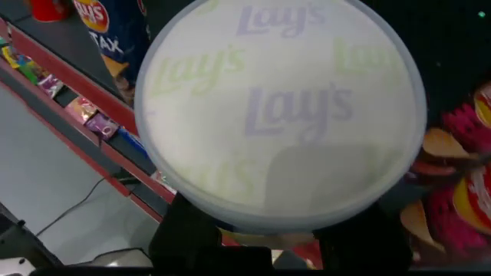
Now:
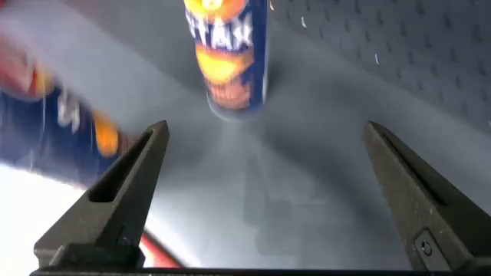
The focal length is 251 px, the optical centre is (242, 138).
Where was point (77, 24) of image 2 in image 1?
hidden
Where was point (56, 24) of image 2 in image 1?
hidden
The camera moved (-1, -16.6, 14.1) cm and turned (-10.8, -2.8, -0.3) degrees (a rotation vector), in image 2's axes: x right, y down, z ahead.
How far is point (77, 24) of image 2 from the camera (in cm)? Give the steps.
In image 1: hidden, so can't triangulate
Depth ≈ 32.5 cm
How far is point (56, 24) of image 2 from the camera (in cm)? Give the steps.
In image 1: hidden, so can't triangulate
Depth ≈ 32.4 cm
